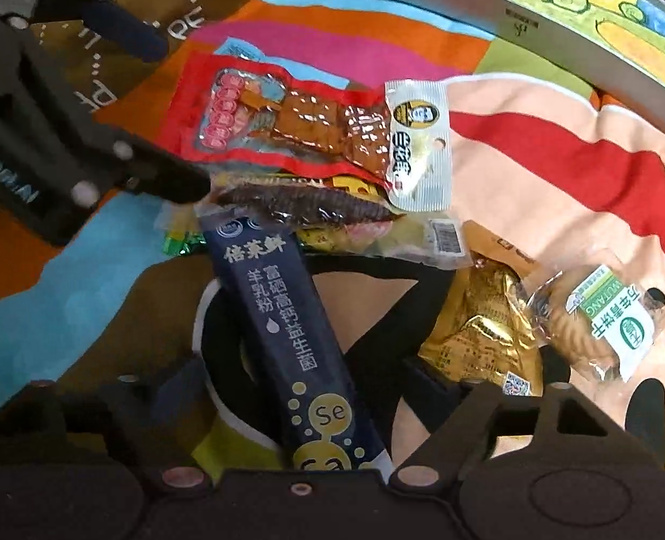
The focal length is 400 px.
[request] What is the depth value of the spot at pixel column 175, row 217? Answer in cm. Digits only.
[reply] 18.9
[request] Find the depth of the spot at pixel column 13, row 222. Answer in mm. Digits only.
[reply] 175
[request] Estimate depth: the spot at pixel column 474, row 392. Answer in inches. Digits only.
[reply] 3.6
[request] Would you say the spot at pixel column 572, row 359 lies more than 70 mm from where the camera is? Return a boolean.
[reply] True
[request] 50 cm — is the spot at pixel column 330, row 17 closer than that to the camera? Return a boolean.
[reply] True
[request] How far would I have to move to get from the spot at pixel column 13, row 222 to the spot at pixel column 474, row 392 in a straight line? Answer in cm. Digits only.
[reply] 23.9
